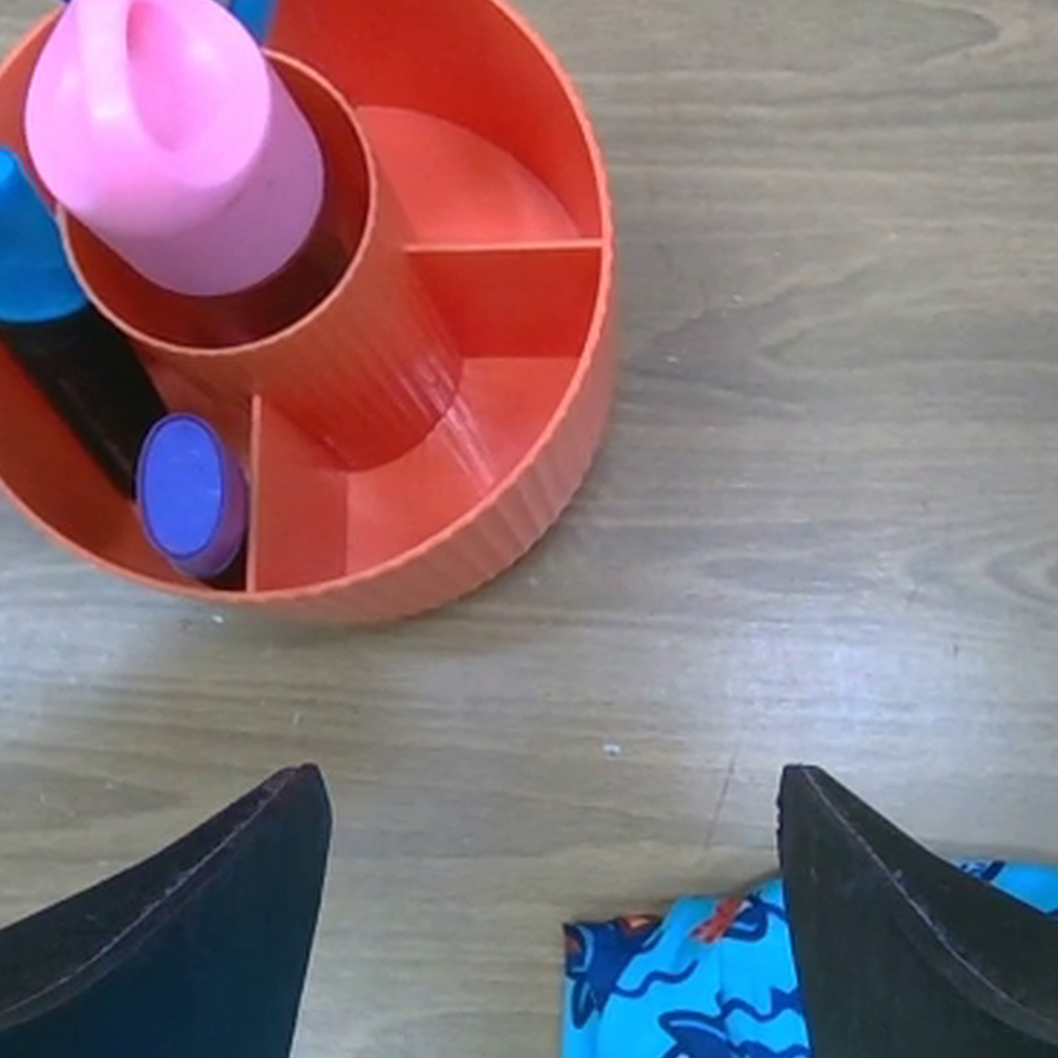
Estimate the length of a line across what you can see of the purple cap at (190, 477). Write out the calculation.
Actual size ≈ 2.8 cm
Opposite edges: (190, 414), (190, 574)
Size in the image = 574 − 414 = 160 px
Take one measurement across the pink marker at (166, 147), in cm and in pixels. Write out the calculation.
Actual size ≈ 4.1 cm
Opposite edges: (94, 237), (254, 41)
Size in the image = √((254 − 94)² + (237 − 41)²) = 253 px
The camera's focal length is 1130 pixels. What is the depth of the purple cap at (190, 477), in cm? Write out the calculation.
Distance from the camera = focal length × actual size ÷ size in the image = 1130 × 2.8 ÷ 160 = 19.8 cm
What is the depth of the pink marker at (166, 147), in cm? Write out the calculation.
Distance from the camera = focal length × actual size ÷ size in the image = 1130 × 4.1 ÷ 253 = 18.3 cm
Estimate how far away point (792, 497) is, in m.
0.322
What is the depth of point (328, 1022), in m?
0.318
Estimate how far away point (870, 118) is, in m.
0.330
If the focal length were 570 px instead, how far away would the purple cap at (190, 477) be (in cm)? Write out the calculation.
Distance from the camera = focal length × actual size ÷ size in the image = 570 × 2.8 ÷ 160 = 10.0 cm
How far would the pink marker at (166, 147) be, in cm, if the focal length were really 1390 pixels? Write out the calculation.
Distance from the camera = focal length × actual size ÷ size in the image = 1390 × 4.1 ÷ 253 = 22.5 cm
